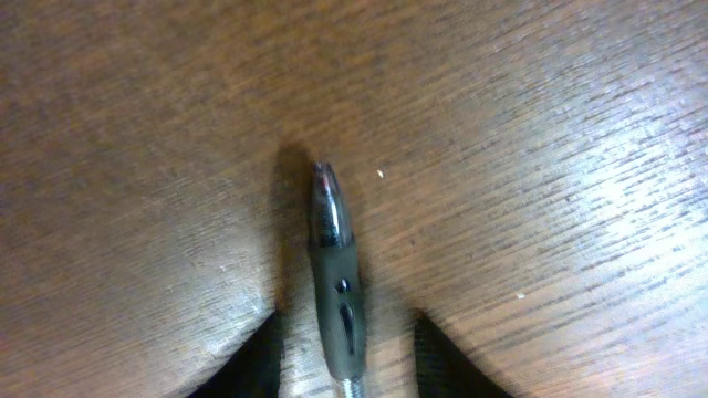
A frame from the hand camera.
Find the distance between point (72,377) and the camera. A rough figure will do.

About 4 in.

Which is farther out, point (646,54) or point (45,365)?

Point (45,365).

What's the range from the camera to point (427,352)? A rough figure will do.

About 3 in.

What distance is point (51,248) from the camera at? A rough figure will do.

About 3 in.

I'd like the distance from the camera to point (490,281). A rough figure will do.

About 4 in.

